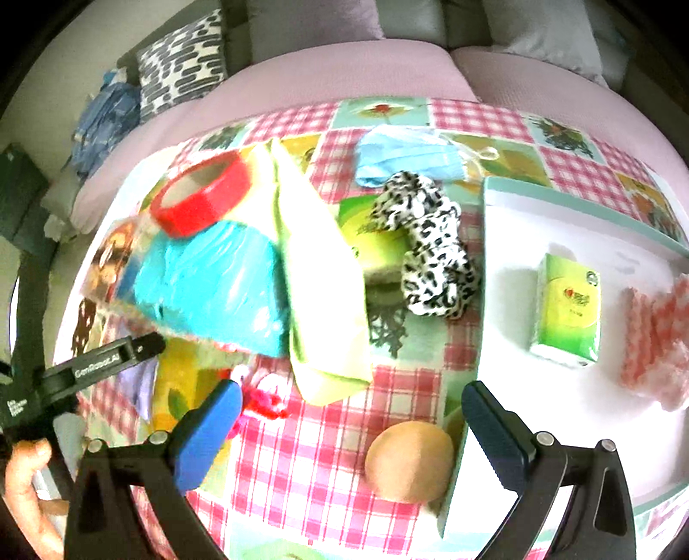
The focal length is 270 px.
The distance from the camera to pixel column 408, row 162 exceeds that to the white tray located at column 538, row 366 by 5.6 cm.
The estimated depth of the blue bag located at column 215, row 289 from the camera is 9.5 cm.
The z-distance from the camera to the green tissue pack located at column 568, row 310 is 11.6 cm.
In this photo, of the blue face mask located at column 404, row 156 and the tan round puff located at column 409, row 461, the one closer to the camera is the tan round puff.
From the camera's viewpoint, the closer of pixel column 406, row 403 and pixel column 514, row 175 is pixel column 406, row 403.
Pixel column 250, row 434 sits 15.3 cm from the camera.
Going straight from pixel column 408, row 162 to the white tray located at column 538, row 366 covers 17.6 cm.
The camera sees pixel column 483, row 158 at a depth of 18.8 cm.
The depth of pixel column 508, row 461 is 6.2 cm.
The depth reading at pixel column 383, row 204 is 15.1 cm.
